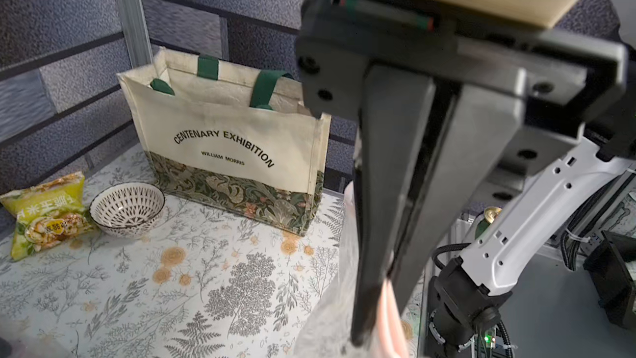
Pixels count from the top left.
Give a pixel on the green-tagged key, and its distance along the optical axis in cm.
This image doesn't seem to have a green-tagged key in it.
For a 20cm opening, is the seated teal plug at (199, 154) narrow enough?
I can't find the seated teal plug in this picture.
